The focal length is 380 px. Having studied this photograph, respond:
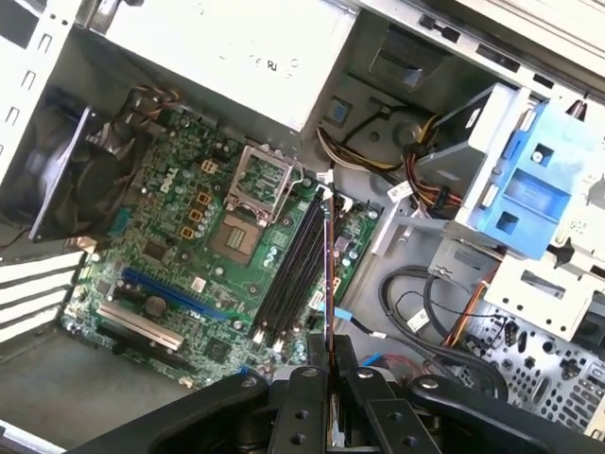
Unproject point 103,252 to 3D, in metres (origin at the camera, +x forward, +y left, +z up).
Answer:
(0.368, 0.198, -0.021)

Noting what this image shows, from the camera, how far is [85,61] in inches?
9.17

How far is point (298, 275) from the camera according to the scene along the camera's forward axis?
0.36 meters

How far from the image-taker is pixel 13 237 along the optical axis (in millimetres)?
248

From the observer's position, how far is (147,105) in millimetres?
314

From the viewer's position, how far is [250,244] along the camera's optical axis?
0.37 meters

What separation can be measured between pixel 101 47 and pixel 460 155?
24.3 centimetres

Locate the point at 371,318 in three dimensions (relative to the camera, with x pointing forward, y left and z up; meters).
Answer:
(0.386, -0.071, -0.090)

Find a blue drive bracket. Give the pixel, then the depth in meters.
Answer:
(529,180), 0.218 meters

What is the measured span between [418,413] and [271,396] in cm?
4.1

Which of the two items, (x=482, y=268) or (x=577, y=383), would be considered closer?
(x=577, y=383)

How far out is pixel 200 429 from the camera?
3.58 inches

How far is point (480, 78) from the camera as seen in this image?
22.8 centimetres

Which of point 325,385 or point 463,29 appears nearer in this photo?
point 325,385

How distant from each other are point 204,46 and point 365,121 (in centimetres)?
19.1

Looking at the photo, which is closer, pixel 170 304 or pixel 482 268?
pixel 482 268

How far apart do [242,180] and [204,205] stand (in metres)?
0.04

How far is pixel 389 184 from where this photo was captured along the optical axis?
37.6 cm

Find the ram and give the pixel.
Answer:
(329, 270)
